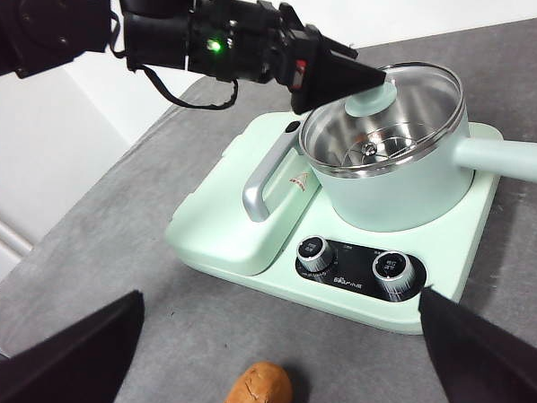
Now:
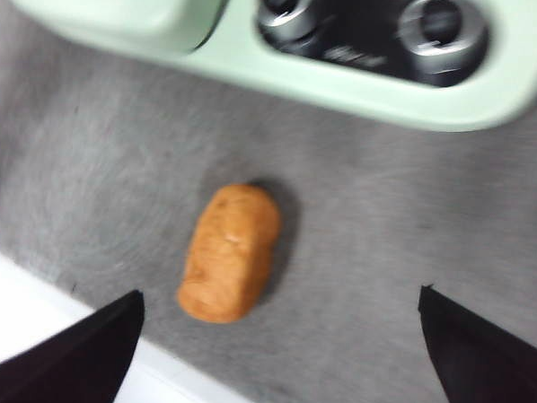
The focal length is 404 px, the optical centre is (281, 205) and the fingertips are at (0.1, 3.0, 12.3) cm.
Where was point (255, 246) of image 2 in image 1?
out of view
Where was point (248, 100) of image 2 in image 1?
[287, 311]
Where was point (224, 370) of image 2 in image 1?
out of view
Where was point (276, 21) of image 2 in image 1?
[306, 260]
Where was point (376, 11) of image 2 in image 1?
[361, 259]
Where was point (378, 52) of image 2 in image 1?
[361, 281]
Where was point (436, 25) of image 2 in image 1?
[391, 266]
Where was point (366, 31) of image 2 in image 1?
[356, 270]
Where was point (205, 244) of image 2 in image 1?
[236, 396]
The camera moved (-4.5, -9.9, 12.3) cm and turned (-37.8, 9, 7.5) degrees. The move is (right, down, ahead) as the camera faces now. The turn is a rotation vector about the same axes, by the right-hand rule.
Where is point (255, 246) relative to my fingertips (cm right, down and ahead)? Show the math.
In image 1: out of view, so can't triangulate
Estimated depth ≈ 25.0 cm
Right of the camera = (x - centre x) · depth / focal length = (255 - 281) · 25.0 / 404 = -1.6 cm
Down from the camera = (y - centre y) · depth / focal length = (246 - 205) · 25.0 / 404 = 2.5 cm
From the fingertips = (right, down, depth) - fingertips = (-1.6, 2.5, 25.0) - (0.1, 3.0, 12.3) = (-1.7, -0.5, 12.7) cm
Between the fingers? no
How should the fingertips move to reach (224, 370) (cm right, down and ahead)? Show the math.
In image 1: out of view, so can't triangulate
Estimated depth ≈ 29.1 cm
Right of the camera = (x - centre x) · depth / focal length = (224 - 281) · 29.1 / 404 = -4.1 cm
Down from the camera = (y - centre y) · depth / focal length = (370 - 205) · 29.1 / 404 = 11.9 cm
From the fingertips = (right, down, depth) - fingertips = (-4.1, 11.9, 29.1) - (0.1, 3.0, 12.3) = (-4.2, 8.9, 16.8) cm
Between the fingers? no
